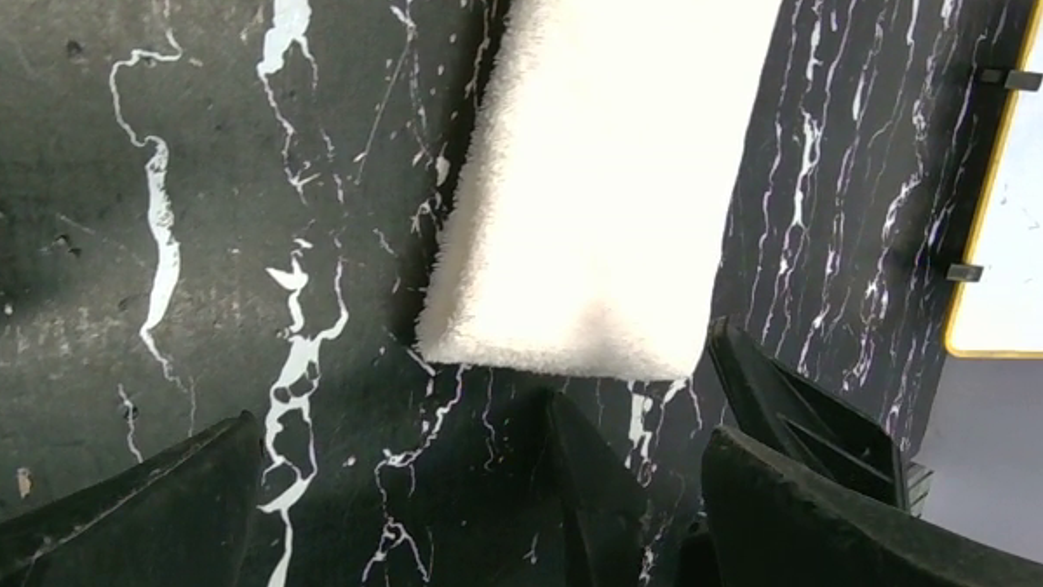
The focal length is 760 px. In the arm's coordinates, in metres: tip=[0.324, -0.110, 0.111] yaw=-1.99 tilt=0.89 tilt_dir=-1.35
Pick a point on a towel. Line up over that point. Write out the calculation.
Towel: at (584, 229)
Where the gripper would land: (248, 308)
Gap right in the picture ~ 0.114 m
Gap up in the picture ~ 0.006 m
Picture right, in the arm's axes = (cos(yaw), sin(yaw)) = (cos(-1.99), sin(-1.99)) = (-0.407, -0.913)
Picture up, in the arm's axes = (-sin(yaw), cos(yaw)) = (0.913, -0.407)
Move = gap right * picture right + gap up * picture up = 0.114 * (-0.407, -0.913) + 0.006 * (0.913, -0.407) = (-0.041, -0.107) m
New position = tip + move = (0.324, -0.110) + (-0.041, -0.107) = (0.283, -0.217) m
Length of the move = sqrt((-0.041)**2 + (-0.107)**2) = 0.115 m
Already lined up (within 0.02 m)? 0.115 >= 0.02, so no
